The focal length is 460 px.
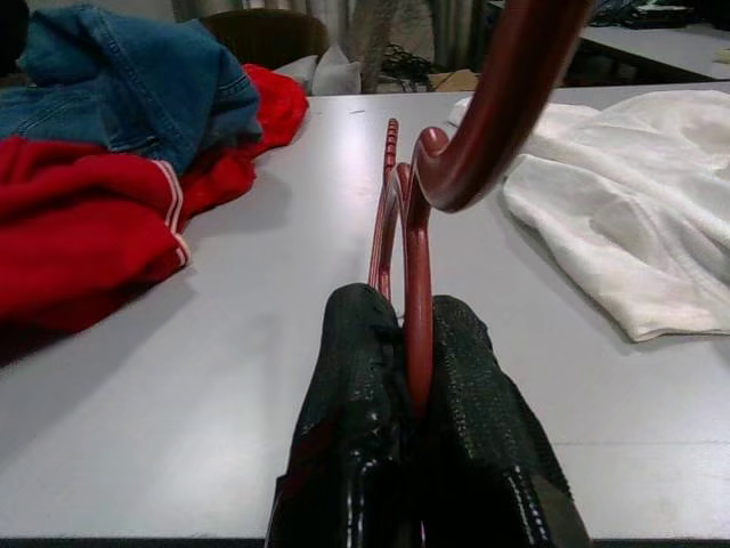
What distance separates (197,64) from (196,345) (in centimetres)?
22.4

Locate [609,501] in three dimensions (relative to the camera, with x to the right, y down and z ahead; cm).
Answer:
(9.7, 9.1, 18.2)

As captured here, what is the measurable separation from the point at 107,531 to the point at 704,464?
0.246 metres

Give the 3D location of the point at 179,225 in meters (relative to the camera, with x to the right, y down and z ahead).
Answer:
(-0.149, -0.038, 0.368)

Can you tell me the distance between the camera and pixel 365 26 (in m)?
1.164

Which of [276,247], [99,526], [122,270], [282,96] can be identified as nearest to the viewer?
[99,526]

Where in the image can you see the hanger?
[502,103]

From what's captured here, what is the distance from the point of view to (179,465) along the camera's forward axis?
20.2 cm

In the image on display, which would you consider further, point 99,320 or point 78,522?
point 99,320

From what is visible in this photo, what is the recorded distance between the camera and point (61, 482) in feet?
0.650

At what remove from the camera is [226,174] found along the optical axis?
404mm

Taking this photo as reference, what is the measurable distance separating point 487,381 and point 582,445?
0.559 ft

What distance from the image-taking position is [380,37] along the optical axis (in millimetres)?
1163

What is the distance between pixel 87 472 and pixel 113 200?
0.573 ft

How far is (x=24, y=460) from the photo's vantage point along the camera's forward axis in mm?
207

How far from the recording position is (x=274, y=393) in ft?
0.762

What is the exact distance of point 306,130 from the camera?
561mm
